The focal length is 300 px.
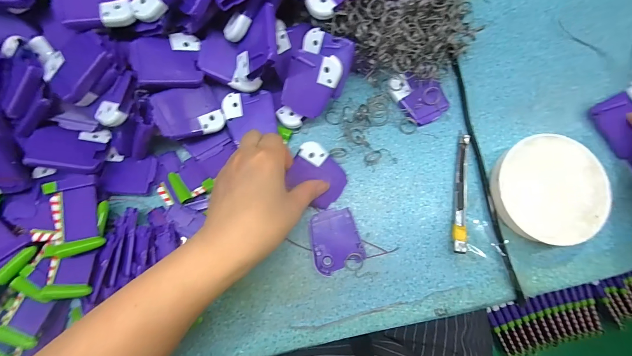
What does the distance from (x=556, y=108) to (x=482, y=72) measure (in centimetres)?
8.9

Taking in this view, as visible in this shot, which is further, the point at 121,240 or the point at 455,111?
the point at 455,111

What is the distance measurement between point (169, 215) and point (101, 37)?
170 millimetres

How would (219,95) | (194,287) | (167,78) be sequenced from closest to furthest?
1. (194,287)
2. (167,78)
3. (219,95)

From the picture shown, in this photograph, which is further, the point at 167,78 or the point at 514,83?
the point at 514,83

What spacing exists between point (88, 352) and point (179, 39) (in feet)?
0.871

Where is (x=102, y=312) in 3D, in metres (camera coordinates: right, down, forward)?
(-0.144, 0.091, 0.202)

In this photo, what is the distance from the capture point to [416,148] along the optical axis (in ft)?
1.088

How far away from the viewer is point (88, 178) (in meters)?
0.293

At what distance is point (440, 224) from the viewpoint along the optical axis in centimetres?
31.4

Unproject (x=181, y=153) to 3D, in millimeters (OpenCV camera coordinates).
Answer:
(-149, -27, 331)

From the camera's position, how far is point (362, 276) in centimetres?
30.6

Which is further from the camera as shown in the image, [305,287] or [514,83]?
[514,83]

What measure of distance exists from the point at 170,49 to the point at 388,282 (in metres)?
0.314

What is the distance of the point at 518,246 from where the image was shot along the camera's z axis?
30.6 centimetres

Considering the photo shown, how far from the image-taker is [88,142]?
30.1cm

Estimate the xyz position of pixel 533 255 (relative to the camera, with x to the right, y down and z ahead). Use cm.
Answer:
(22.3, 7.9, 30.6)

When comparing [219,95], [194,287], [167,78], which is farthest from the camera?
[219,95]

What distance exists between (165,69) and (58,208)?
0.552ft

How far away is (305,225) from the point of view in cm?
31.6

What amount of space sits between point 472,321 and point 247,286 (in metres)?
0.295

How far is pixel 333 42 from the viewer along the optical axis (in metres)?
0.298

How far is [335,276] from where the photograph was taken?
306 mm
